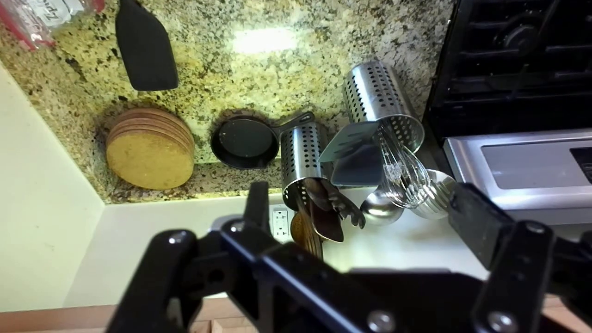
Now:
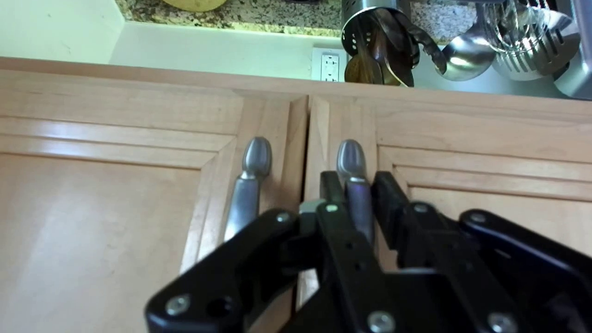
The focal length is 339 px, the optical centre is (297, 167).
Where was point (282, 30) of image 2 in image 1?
[238, 194]
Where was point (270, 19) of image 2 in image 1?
[227, 186]
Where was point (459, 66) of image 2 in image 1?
[377, 215]
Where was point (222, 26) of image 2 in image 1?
[187, 197]
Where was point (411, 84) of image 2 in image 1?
[341, 238]
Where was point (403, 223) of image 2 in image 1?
on the gripper
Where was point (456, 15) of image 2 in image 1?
hidden
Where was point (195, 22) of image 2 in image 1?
[164, 198]
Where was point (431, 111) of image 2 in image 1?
hidden
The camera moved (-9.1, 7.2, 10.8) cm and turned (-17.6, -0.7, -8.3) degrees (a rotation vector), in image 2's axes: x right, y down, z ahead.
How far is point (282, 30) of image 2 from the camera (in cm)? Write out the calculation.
Match in image 1: (238, 194)
Lens distortion: small
Without the rotation = (238, 194) rotated by (17.6, 0.7, 8.3) degrees = (245, 80)
Shift in y = 80 - 30 = 50 px
Pixels from centre = 80 - 167 = -87 px
Depth = (focal length × move down - pixels from centre × move ahead) / shift = (339 × 7.2 - (-87) × 10.8) / 50 = (2440.8 - (-939.6)) / 50 = 3380.4 / 50 = 67.6 cm
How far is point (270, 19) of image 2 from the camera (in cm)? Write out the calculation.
Match in image 1: (227, 186)
Lens distortion: small
Without the rotation = (227, 186) rotated by (17.6, 0.7, 8.3) degrees = (235, 70)
Shift in y = 70 - 19 = 51 px
Pixels from centre = 70 - 167 = -97 px
Depth = (focal length × move down - pixels from centre × move ahead) / shift = (339 × 7.2 - (-97) × 10.8) / 51 = (2440.8 - (-1047.6)) / 51 = 3488.4 / 51 = 68.4 cm
